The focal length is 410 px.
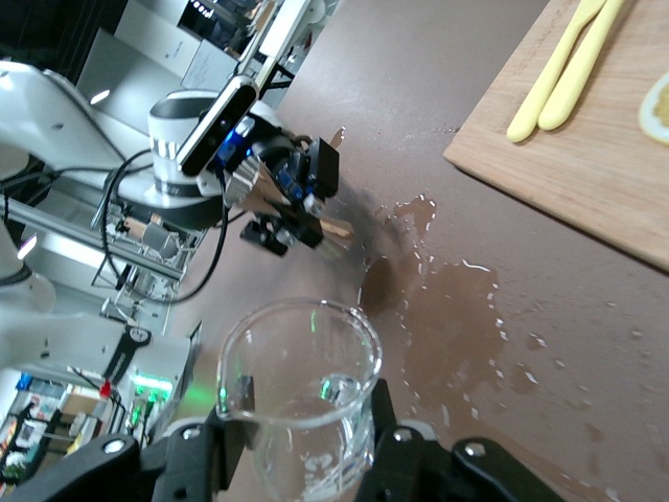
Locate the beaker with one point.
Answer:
(300, 392)

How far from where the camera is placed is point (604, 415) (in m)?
0.193

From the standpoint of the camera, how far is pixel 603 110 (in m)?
0.247

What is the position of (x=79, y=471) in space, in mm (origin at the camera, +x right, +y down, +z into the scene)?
(-63, 54, 98)

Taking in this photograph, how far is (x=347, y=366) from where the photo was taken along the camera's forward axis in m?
0.164

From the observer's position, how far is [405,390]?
1.022ft

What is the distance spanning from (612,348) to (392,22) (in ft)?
2.328

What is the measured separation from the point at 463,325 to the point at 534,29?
0.257 meters

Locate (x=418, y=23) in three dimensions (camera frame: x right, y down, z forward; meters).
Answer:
(0.126, -0.354, 0.620)

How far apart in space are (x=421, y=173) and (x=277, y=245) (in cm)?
18.7

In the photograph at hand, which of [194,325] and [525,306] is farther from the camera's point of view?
[194,325]

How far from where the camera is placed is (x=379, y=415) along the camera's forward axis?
0.128m

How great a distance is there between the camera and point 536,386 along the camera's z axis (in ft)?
0.744

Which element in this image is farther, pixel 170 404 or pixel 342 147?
pixel 170 404

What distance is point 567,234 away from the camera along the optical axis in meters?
0.252

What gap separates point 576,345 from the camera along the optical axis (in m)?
0.218

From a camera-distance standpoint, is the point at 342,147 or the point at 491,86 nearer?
the point at 491,86

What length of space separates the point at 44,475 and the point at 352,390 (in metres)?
0.098
